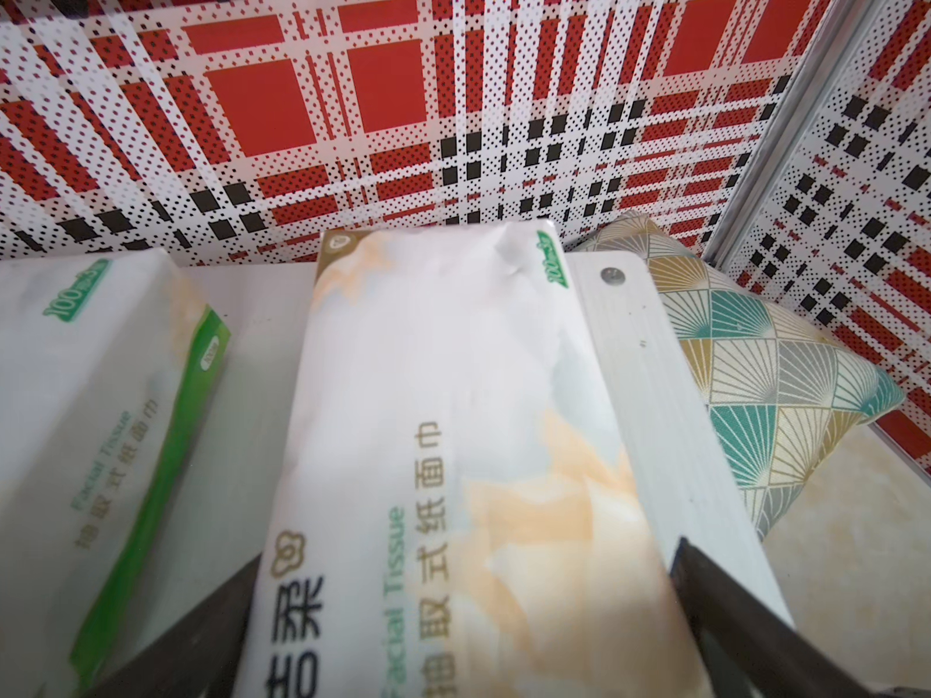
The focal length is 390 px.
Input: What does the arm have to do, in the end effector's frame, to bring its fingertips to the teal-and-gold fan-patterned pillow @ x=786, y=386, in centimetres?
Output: 30.7 right, 12.1 down and 26.4 forward
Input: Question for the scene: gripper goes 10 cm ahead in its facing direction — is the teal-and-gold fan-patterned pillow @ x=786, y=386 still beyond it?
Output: Yes
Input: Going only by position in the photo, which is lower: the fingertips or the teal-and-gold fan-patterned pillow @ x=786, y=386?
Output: The fingertips
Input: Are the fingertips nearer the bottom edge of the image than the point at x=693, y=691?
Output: No
